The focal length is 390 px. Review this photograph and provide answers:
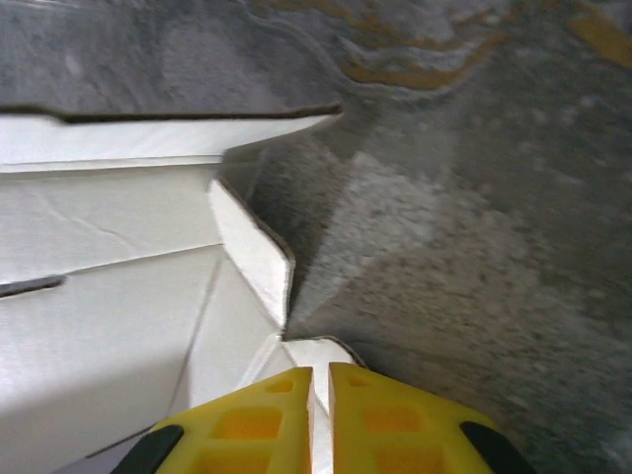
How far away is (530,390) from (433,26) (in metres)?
0.068

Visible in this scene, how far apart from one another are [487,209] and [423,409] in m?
0.038

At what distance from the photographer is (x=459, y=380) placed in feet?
0.265

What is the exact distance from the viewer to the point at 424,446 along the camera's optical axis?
0.058 m

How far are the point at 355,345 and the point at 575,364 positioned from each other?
0.052 m

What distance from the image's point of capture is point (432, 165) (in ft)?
0.243

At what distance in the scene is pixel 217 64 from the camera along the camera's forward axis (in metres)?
0.120

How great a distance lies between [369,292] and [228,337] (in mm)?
82

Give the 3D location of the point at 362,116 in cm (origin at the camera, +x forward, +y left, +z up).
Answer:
(8.4, -1.0, 2.6)

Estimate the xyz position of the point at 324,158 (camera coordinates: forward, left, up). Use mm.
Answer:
(95, -2, 19)

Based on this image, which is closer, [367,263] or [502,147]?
[502,147]

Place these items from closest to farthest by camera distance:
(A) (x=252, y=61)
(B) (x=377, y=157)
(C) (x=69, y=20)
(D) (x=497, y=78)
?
1. (D) (x=497, y=78)
2. (B) (x=377, y=157)
3. (A) (x=252, y=61)
4. (C) (x=69, y=20)

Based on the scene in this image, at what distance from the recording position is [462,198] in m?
0.071

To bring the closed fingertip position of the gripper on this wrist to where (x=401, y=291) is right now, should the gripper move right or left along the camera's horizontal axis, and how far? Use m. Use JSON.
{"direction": "right", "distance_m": 0.018}

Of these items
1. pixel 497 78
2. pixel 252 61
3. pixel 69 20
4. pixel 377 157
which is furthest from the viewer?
pixel 69 20

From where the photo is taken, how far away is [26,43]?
1.074 feet

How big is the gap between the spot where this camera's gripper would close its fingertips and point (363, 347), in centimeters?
1.5

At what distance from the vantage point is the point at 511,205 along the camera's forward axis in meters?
0.065

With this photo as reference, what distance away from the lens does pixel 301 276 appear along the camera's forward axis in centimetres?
11.3

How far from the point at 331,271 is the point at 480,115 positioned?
0.176 ft

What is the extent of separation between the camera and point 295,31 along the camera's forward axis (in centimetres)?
9.2

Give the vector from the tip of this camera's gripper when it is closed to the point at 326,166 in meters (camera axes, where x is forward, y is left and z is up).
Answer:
(0.002, -0.001, 0.053)

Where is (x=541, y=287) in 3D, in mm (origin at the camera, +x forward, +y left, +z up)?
(64, -38, -8)

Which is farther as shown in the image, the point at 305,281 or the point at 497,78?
the point at 305,281

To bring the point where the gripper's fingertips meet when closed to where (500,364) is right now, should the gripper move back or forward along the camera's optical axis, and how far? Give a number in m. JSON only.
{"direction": "back", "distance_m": 0.020}
